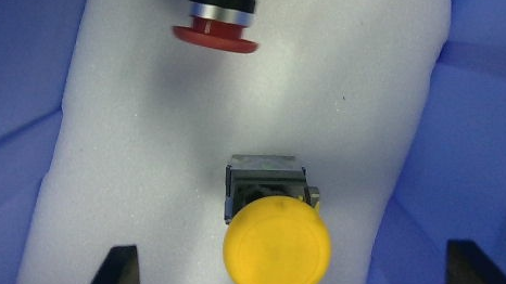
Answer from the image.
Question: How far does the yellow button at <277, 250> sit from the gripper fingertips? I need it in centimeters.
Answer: 1.8 centimeters

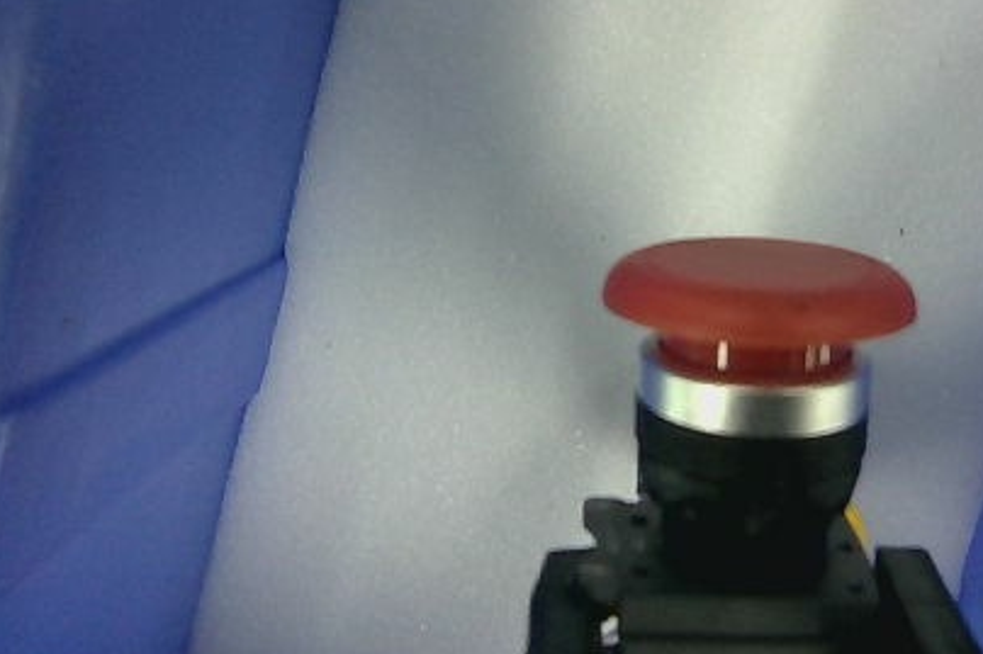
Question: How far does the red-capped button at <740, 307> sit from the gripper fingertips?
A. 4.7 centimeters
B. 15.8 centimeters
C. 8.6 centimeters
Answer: A. 4.7 centimeters

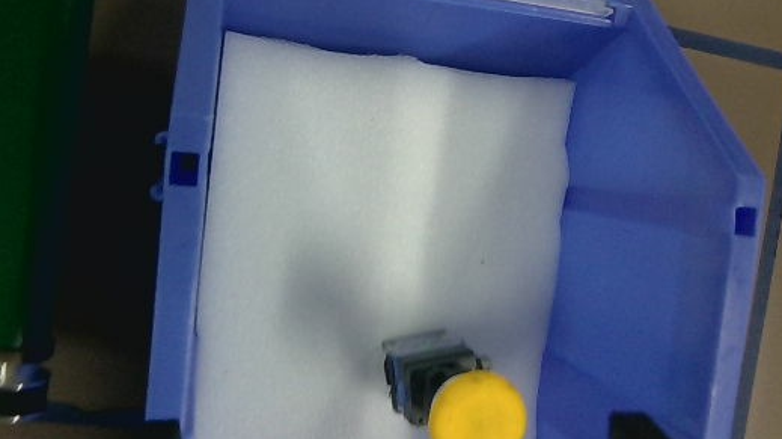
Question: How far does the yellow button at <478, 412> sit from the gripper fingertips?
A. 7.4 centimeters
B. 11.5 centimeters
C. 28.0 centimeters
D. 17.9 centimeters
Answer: B. 11.5 centimeters

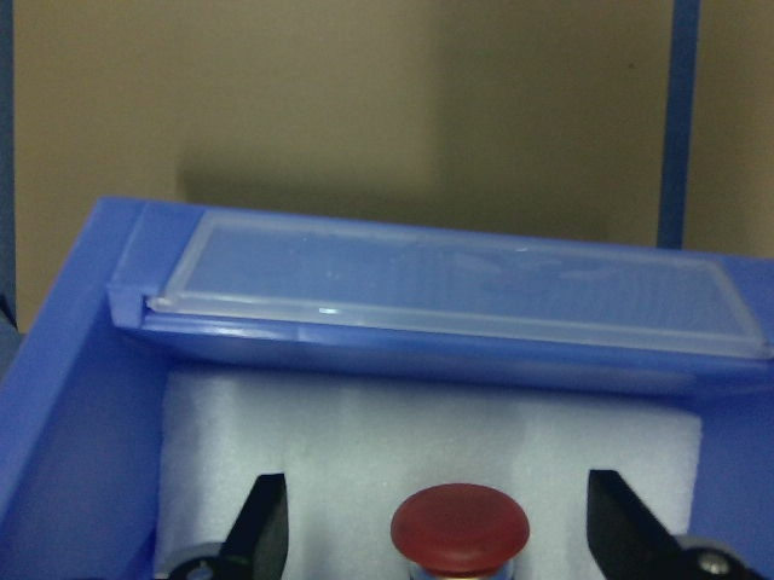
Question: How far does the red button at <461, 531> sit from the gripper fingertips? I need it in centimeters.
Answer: 1.4 centimeters

